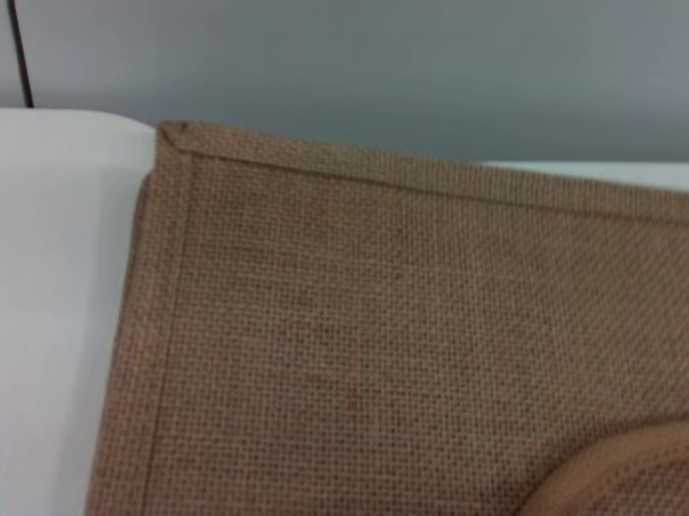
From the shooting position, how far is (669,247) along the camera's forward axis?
0.917 feet

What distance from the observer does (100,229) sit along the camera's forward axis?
26.8cm

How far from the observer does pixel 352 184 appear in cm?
26.8

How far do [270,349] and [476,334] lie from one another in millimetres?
78

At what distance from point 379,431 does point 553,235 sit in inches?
4.37

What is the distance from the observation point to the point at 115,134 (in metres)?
0.28

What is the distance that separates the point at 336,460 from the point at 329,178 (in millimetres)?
111

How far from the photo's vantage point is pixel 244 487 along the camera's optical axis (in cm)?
21.9

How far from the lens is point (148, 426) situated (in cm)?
22.1

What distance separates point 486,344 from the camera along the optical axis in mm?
250

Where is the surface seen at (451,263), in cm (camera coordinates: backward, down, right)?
(-26.1, 0.1, 4.5)

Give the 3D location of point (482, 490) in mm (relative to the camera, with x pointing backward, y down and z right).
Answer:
(-230, 80, 50)

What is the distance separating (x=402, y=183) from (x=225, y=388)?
0.11 m

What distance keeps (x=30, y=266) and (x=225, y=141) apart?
0.293 feet

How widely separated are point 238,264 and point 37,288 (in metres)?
0.08

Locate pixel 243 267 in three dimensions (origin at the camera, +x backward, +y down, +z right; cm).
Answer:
(-24.8, 0.2, -3.5)

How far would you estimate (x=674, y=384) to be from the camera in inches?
10.07

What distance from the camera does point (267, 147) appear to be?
0.27 meters
